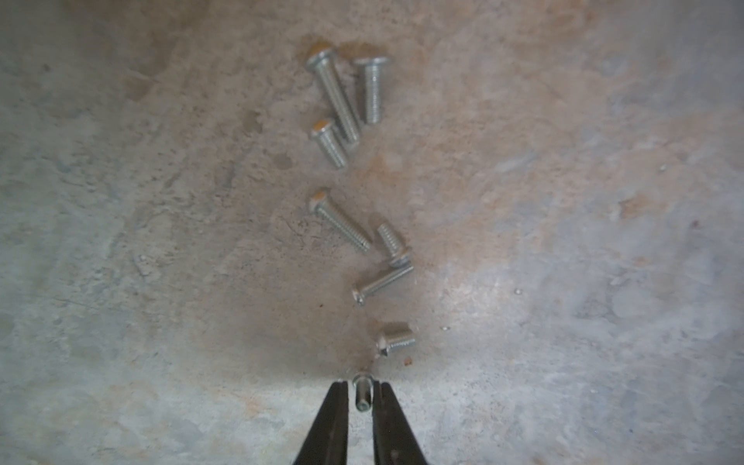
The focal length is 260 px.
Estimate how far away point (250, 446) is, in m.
0.112
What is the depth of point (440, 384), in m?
0.099
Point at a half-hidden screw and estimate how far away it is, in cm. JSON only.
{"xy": [321, 205], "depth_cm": 7.6}
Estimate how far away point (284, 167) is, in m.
0.078
